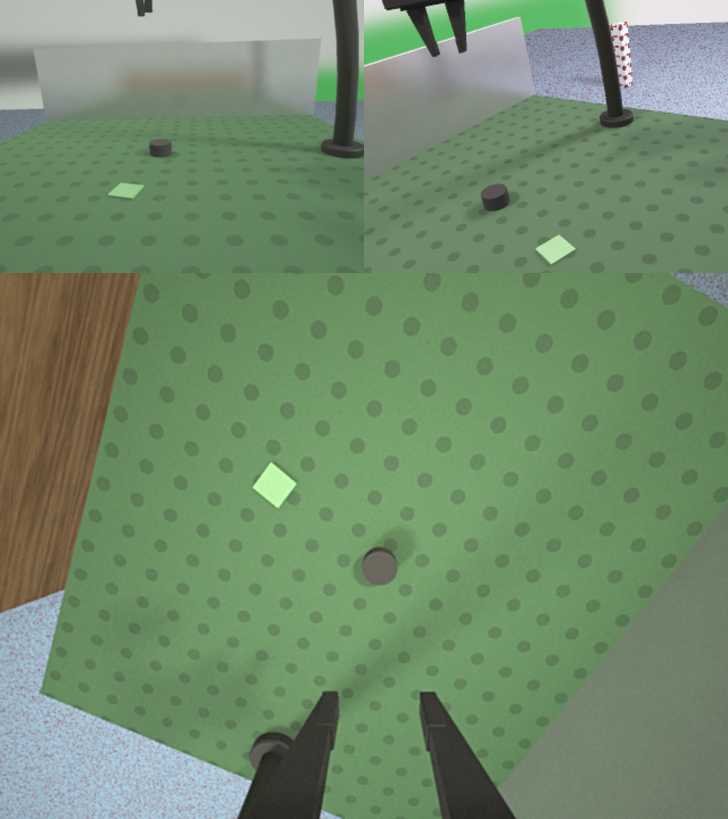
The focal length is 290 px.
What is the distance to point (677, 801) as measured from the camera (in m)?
0.336

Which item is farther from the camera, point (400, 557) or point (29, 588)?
point (29, 588)

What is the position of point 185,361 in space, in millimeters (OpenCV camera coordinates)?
(-252, -260, 411)

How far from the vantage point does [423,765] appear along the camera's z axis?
0.558 metres

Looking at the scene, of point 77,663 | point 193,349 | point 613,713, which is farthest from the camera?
point 77,663

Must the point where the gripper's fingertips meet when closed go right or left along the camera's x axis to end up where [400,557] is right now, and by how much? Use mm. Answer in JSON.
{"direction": "right", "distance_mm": 51}

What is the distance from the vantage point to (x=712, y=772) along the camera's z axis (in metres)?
0.322

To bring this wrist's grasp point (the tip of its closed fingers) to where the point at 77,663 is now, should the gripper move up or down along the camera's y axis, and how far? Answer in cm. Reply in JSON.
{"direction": "down", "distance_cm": 13.3}

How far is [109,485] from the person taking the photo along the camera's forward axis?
0.457 metres

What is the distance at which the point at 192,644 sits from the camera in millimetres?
518

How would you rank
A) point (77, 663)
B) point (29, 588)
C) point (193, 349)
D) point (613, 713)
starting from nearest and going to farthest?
point (193, 349) → point (613, 713) → point (77, 663) → point (29, 588)

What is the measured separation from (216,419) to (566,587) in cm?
59.2

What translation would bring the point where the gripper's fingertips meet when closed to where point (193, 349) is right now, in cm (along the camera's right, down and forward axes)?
(-24.6, -35.8, 25.0)

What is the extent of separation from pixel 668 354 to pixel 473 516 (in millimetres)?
316

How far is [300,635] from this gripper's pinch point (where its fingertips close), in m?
0.374

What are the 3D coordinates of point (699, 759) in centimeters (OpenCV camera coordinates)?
(38.4, 24.5, 33.5)

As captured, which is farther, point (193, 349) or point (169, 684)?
point (169, 684)

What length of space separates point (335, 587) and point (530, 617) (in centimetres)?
32.3

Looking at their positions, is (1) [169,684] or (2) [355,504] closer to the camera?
(2) [355,504]

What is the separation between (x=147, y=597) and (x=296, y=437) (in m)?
0.376

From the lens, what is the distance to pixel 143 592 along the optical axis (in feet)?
1.636

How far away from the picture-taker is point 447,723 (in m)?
0.134

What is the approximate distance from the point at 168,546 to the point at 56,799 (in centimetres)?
203.3

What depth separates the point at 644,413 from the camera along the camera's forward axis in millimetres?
400

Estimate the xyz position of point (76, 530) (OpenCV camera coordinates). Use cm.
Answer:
(-75.0, -4.0, 76.1)

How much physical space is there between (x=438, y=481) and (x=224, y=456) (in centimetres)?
32.2

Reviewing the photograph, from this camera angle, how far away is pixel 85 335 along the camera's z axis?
1.908ft
